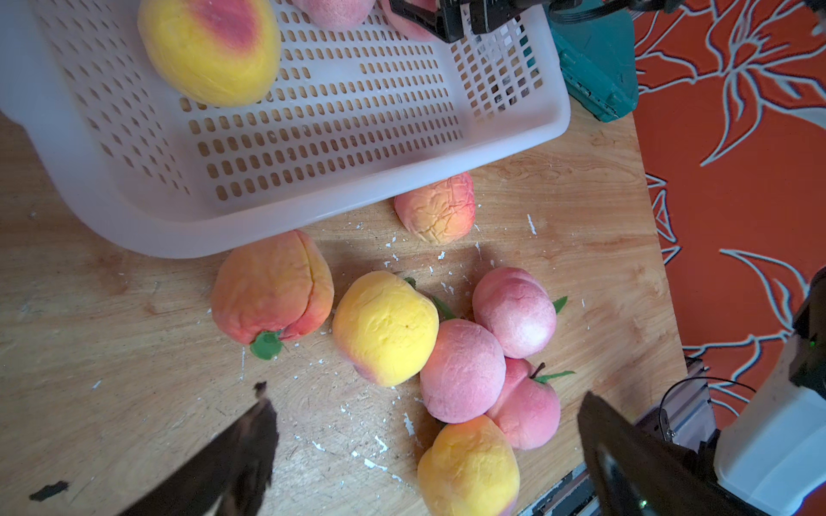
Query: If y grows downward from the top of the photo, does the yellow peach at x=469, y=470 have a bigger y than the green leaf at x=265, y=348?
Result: yes
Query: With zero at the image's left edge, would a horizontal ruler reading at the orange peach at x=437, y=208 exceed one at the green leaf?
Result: yes
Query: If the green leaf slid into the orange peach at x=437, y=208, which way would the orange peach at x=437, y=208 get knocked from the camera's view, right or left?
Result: right
